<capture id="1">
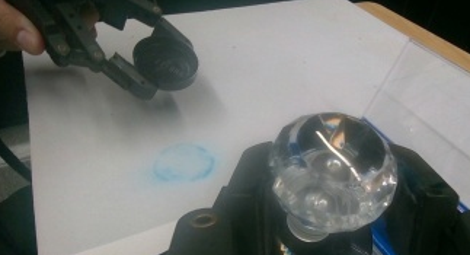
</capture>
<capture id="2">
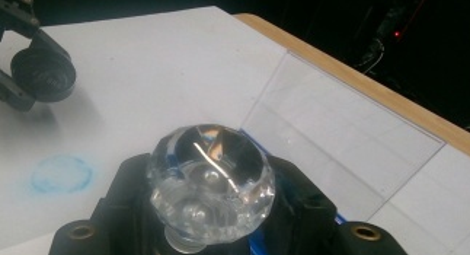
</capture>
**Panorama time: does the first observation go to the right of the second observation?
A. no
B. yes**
A

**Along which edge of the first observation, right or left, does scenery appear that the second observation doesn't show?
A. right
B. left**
B

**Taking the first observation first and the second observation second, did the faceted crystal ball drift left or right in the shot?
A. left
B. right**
A

